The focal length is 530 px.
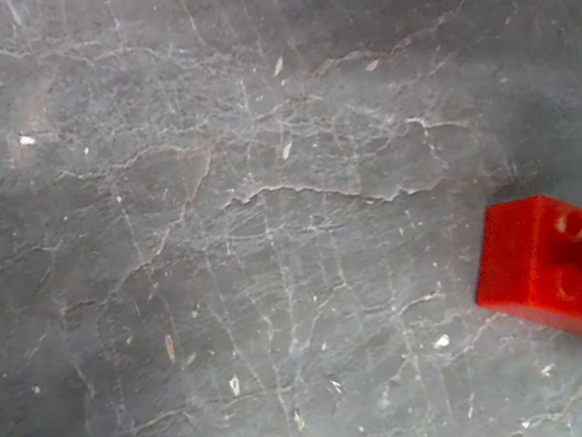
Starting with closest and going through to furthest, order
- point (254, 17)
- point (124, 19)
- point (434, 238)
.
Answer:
1. point (124, 19)
2. point (254, 17)
3. point (434, 238)

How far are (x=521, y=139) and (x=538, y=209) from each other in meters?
0.036

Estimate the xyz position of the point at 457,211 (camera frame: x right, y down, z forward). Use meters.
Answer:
(0.049, -0.001, 0.196)

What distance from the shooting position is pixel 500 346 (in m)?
0.196

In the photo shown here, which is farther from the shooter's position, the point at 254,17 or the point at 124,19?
the point at 254,17

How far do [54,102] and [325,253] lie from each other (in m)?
0.090

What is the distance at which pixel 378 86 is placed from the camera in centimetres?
18.8

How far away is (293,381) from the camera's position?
0.520 ft

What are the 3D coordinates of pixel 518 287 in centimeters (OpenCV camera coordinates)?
(6.3, 2.0, 18.4)

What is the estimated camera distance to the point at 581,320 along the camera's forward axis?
0.624ft

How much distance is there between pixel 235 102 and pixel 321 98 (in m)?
0.029

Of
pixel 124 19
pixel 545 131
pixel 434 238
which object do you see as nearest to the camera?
pixel 124 19

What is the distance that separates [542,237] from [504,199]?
0.024 m

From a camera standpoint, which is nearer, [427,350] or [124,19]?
[124,19]

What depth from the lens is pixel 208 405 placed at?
0.145 metres

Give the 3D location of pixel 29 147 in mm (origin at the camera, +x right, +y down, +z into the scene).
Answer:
(-69, -19, 130)

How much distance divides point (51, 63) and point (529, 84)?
163mm

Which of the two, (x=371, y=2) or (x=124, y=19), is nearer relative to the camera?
(x=124, y=19)

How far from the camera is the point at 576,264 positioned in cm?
18.7

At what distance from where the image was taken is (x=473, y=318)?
0.193 m

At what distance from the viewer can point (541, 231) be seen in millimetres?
184

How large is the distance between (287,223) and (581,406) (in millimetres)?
118

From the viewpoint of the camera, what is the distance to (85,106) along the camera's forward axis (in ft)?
0.458
